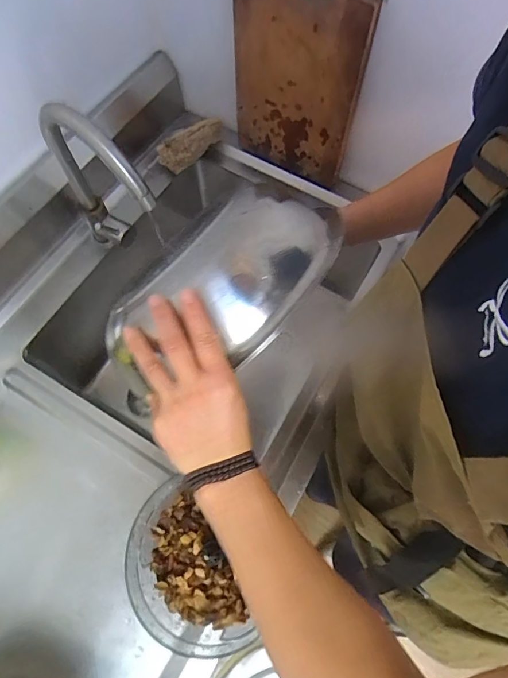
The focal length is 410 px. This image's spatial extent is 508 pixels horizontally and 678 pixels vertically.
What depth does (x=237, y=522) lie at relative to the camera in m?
0.310

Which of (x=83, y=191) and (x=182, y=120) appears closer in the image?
(x=83, y=191)

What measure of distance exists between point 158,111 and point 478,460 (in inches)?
33.13

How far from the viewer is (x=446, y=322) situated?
0.235 meters

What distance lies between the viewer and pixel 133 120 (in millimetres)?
758

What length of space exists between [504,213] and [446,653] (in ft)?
1.664

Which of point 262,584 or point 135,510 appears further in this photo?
point 135,510

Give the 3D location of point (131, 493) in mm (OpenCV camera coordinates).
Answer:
(-164, 207, 567)

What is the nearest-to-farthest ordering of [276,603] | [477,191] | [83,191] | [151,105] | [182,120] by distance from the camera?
1. [477,191]
2. [276,603]
3. [83,191]
4. [151,105]
5. [182,120]

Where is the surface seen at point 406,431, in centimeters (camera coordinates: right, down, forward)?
(11.5, 6.9, 30.8)

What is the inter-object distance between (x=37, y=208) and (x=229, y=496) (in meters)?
0.617

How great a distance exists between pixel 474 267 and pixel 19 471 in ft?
2.067

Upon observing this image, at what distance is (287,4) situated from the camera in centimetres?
53.9

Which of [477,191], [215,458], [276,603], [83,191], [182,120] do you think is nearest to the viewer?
[477,191]

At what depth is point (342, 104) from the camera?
61.5cm

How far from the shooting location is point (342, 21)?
505 millimetres

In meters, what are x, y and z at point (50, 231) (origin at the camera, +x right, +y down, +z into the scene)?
(-0.346, -0.185, 0.709)

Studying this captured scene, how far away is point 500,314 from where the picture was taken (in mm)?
195

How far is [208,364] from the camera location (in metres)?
0.330

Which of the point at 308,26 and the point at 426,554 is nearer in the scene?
the point at 426,554

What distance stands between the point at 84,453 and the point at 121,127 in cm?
56.9

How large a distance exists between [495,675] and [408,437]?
13.7 cm

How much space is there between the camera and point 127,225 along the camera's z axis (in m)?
0.696
